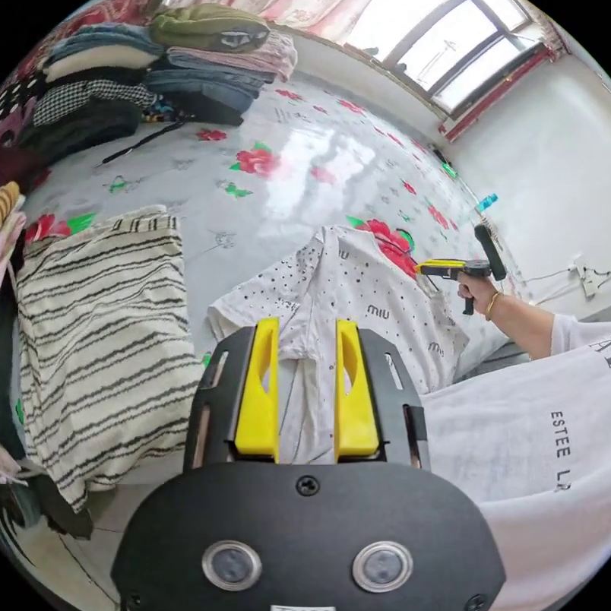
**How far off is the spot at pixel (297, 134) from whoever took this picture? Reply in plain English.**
In camera coordinates, the spot at pixel (297, 134) has a depth of 24.6in.

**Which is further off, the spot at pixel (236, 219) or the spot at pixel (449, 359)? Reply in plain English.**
In this photo, of the spot at pixel (236, 219) and the spot at pixel (449, 359), the more distant one is the spot at pixel (449, 359).

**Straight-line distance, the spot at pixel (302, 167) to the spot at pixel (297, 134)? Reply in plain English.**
The distance separating the spot at pixel (302, 167) and the spot at pixel (297, 134) is roughly 9.3in.

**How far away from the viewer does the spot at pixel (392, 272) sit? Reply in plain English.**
Looking through the camera, the spot at pixel (392, 272) is about 17.7in away.

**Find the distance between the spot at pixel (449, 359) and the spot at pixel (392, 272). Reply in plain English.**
Taking depth into account, the spot at pixel (449, 359) and the spot at pixel (392, 272) are 11.1in apart.

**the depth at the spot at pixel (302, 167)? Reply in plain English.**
The distance from the camera to the spot at pixel (302, 167) comes out to 21.3in.

